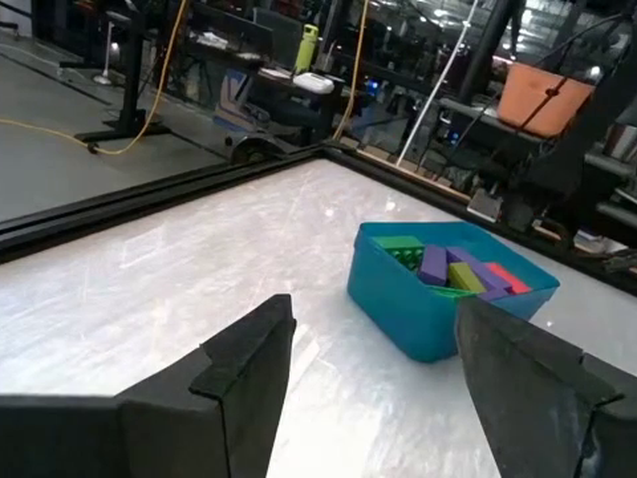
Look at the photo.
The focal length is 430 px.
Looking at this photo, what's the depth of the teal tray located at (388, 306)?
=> 0.365 m or so.
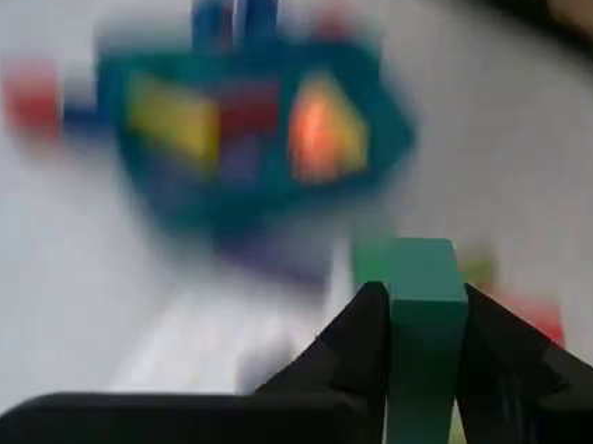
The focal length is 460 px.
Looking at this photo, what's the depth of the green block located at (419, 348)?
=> 0.083 m or so.
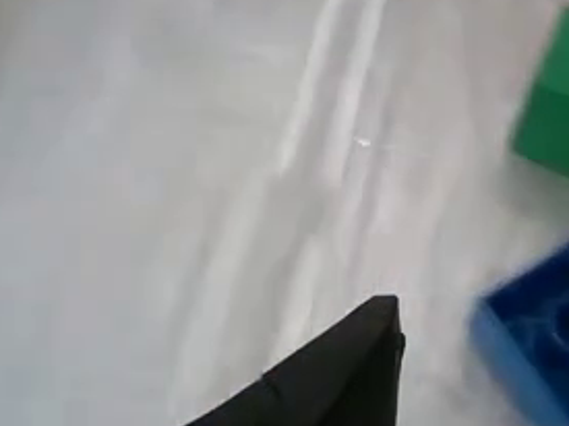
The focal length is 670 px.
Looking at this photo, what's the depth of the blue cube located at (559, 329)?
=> 0.137 m or so.
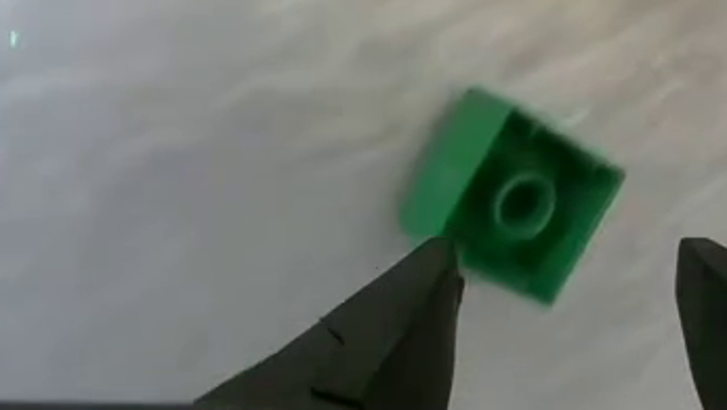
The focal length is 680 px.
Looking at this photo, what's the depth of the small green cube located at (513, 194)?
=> 0.145 m or so.
